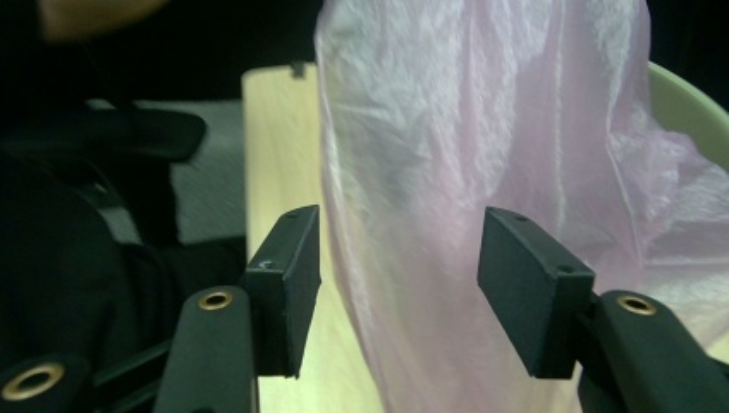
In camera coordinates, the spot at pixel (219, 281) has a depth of 47 centimeters.
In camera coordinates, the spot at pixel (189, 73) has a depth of 127 centimeters.
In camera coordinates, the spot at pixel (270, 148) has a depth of 48 centimeters.
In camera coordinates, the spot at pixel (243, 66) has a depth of 127 centimeters.
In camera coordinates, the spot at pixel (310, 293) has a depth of 9 centimeters.
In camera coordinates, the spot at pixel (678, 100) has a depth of 22 centimeters.
